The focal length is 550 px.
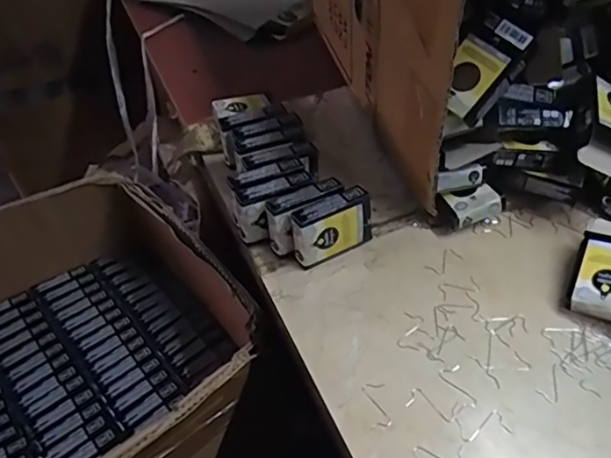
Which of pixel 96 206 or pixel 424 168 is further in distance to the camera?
pixel 96 206

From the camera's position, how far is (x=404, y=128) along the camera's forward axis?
532mm

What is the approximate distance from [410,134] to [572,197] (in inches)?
6.47

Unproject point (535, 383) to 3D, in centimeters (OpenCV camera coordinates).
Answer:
(17.4, 11.8, 40.8)

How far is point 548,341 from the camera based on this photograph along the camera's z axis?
43.5 centimetres

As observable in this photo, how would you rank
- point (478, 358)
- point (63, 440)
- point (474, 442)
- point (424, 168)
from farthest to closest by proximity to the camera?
point (63, 440) → point (424, 168) → point (478, 358) → point (474, 442)

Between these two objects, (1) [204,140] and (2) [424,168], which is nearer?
(2) [424,168]

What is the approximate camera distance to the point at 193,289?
26.98 inches

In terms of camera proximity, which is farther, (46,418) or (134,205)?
(134,205)

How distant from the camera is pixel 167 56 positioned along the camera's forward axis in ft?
3.10

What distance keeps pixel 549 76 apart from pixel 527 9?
7.7cm

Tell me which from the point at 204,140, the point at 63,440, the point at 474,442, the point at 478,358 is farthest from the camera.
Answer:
the point at 204,140

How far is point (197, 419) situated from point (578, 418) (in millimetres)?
306

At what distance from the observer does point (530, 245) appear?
0.51m

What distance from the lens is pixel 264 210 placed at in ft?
1.63

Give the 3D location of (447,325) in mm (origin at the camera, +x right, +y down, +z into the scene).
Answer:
(118, 80, 452)

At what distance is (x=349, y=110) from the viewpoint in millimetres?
709

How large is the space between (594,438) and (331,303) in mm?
222

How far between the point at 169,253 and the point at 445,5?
0.45 meters

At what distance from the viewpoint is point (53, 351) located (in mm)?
662

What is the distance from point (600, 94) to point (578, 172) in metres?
0.07

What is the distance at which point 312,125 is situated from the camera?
66.9cm

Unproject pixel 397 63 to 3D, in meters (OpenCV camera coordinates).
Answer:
(0.088, -0.159, 0.524)
